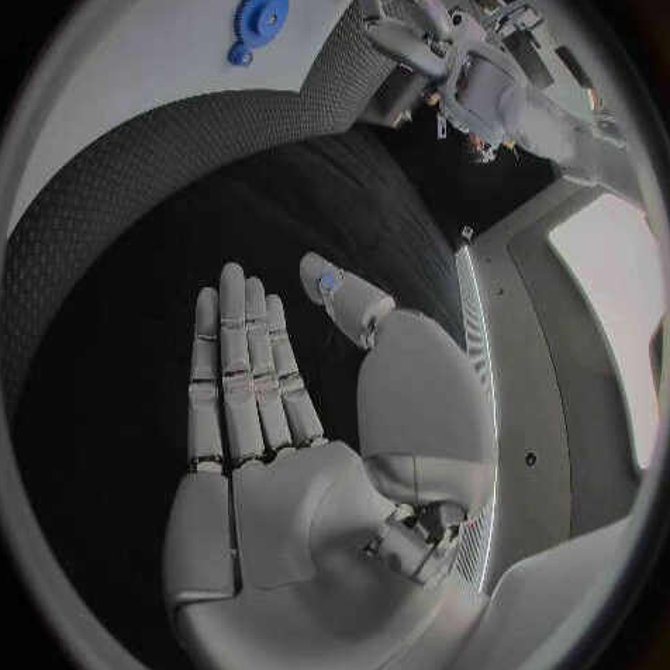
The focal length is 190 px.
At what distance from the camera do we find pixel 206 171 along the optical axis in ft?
0.63

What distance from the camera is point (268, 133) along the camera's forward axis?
0.806ft

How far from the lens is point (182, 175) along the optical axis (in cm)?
15.7

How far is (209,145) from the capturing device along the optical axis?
163mm
